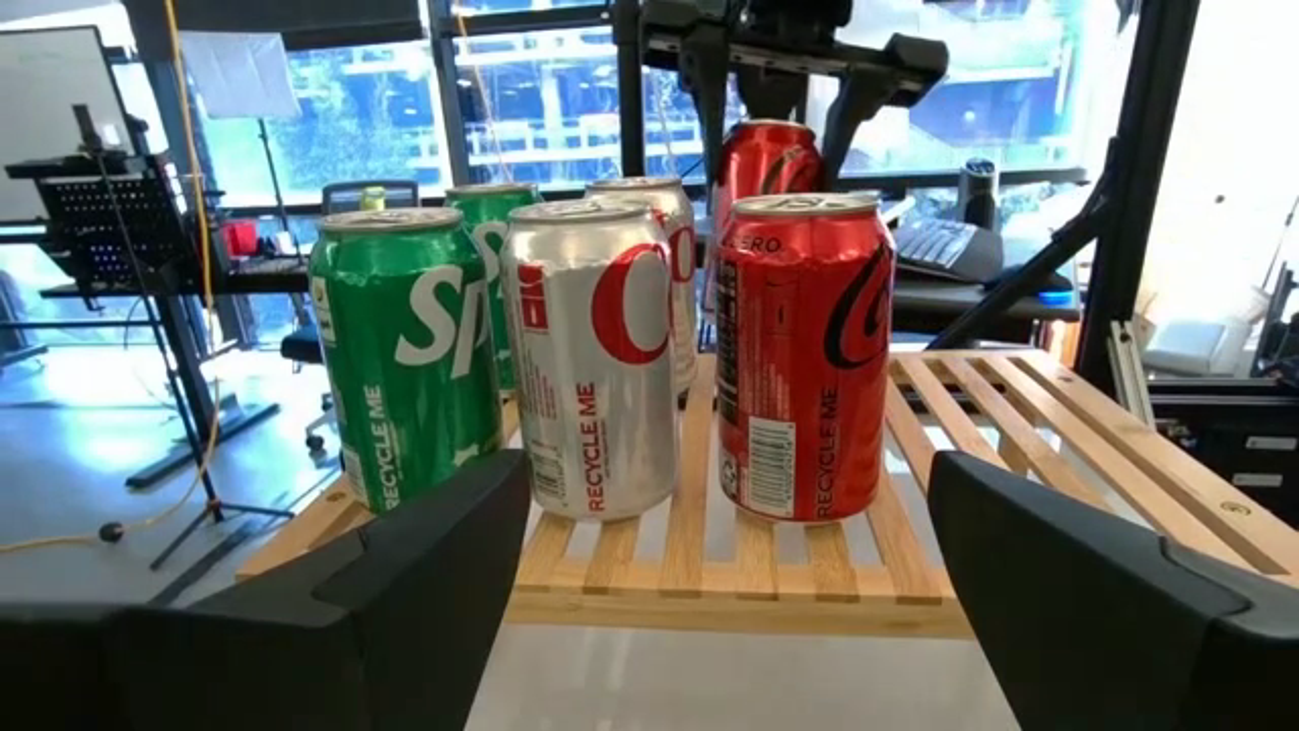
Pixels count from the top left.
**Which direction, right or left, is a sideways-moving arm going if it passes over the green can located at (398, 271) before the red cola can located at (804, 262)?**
Right

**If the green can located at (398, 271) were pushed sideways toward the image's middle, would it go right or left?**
Right

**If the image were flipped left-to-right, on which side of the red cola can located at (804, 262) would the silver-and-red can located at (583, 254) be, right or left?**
Right

